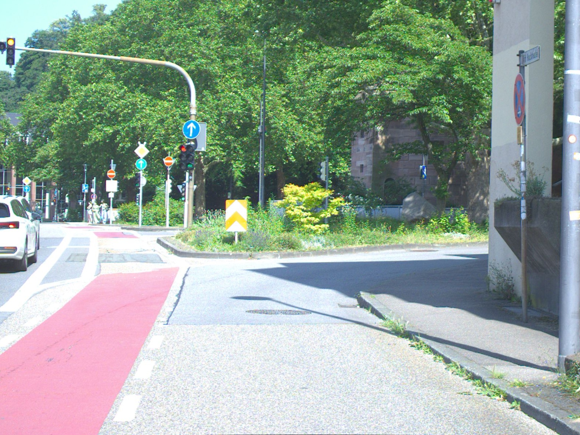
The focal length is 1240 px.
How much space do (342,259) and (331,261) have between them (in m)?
0.79

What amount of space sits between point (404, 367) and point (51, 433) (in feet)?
13.6

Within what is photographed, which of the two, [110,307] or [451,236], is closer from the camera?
[110,307]

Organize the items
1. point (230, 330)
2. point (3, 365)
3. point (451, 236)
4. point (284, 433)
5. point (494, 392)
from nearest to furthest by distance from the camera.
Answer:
point (284, 433) → point (494, 392) → point (3, 365) → point (230, 330) → point (451, 236)

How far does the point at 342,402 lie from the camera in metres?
9.13

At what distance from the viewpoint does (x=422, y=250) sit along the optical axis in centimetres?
3251

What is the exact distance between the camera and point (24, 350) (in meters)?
12.0

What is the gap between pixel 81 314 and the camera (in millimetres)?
15668

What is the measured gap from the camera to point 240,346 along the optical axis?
1244 cm

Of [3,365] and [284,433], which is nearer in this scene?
[284,433]

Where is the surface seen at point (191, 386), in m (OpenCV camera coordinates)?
(-0.78, 1.34, 9.90)

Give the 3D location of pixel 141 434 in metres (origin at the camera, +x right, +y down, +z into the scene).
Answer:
(-0.95, 1.37, 7.94)

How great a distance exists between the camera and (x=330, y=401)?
9.13 m

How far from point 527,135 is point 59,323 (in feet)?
21.6

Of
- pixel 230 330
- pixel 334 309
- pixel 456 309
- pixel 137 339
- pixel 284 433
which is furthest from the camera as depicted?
pixel 334 309

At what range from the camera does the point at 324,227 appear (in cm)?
3482

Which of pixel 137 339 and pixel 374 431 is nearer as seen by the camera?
pixel 374 431

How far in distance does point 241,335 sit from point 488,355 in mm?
2995

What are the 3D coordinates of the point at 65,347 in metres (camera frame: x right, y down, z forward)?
(-2.22, 1.28, 12.30)

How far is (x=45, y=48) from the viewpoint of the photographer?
3876 cm

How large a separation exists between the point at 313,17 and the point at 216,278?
31093 millimetres

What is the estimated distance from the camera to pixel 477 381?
10.4 metres

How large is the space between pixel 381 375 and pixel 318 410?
6.26 ft
